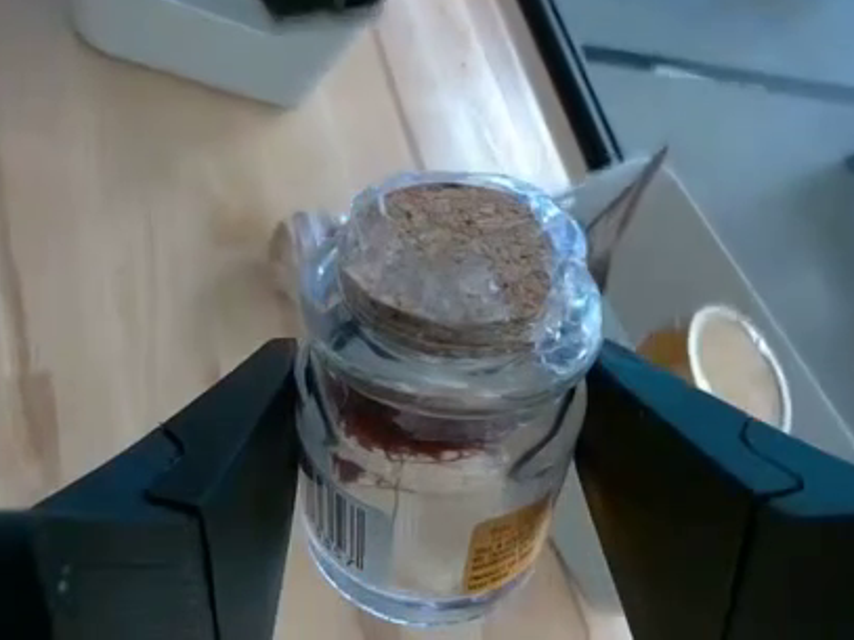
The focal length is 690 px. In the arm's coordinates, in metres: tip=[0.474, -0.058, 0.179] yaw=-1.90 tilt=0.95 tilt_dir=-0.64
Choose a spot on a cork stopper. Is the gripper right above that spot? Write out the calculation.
Cork stopper: at (447, 269)
Where the gripper would land: (446, 374)
Error right in the image ≈ -0.016 m
Error up in the image ≈ 0.000 m
Image right, in the arm's axes = (cos(yaw), sin(yaw)) = (cos(-1.90), sin(-1.90)) = (-0.323, -0.946)
Image up, in the arm's axes = (-sin(yaw), cos(yaw)) = (0.946, -0.323)
Move = error right · image right + error up · image up = -0.016 · (-0.323, -0.946) + 0.000 · (0.946, -0.323) = (0.005, 0.015) m
New position = tip + move = (0.474, -0.058) + (0.005, 0.015) = (0.479, -0.043) m
Length of the move = √(0.005² + 0.015²) = 0.016 m
Lined up (within 0.02 m)? 0.016 < 0.02, so yes
